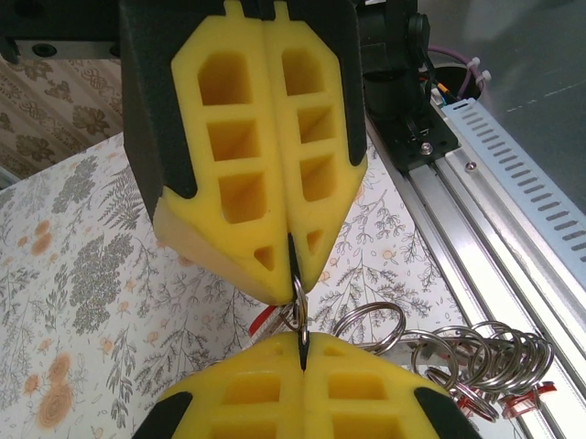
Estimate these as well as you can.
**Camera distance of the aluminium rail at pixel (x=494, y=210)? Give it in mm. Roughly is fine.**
335

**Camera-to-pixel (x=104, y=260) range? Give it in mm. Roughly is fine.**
493

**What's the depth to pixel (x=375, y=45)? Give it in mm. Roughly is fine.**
337

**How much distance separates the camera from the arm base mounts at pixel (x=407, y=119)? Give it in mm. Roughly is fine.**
410

